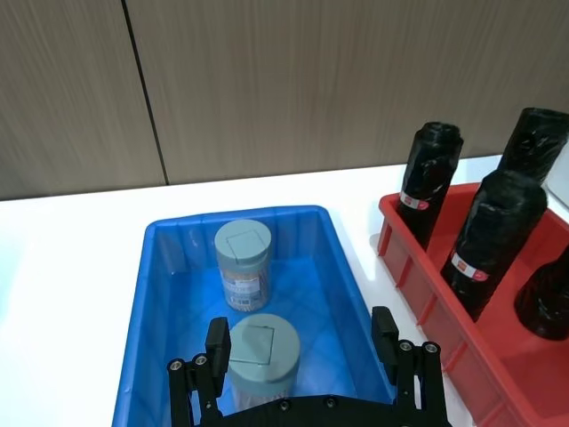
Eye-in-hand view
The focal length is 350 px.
Q1. Need the farther of the spot at (452, 64) and the spot at (17, 391) from the camera.
A1. spot at (452, 64)

Q2. depth of the spot at (320, 16)
I need it in inches. Just the number.
A2. 15.8

Q3. Estimate depth: the spot at (178, 312). I need it in inches. Just the number.
A3. 13.1

